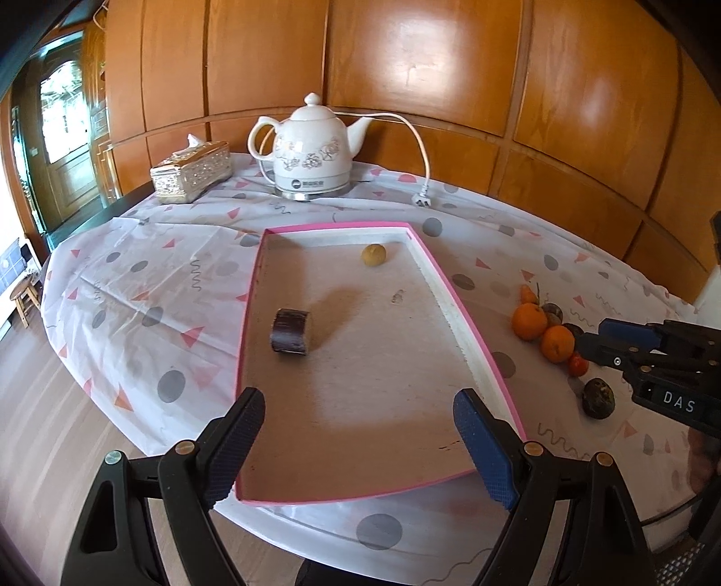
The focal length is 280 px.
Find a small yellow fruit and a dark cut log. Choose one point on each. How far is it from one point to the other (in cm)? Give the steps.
Small yellow fruit: at (373, 254), depth ≈ 31.4 cm
Dark cut log: at (291, 331), depth ≈ 20.5 cm
Offset across the image ≈ 10.6 cm
Depth offset = 31.4 - 20.5 = 10.9 cm
Total distance = sqrt(offset across the image^2 + depth offset^2) = sqrt(10.6^2 + 10.9^2) = 15.2 cm
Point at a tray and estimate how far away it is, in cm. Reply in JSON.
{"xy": [469, 333], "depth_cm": 22.7}
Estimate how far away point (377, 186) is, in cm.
52.2
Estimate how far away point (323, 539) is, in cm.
14.2
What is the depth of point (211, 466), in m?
0.063
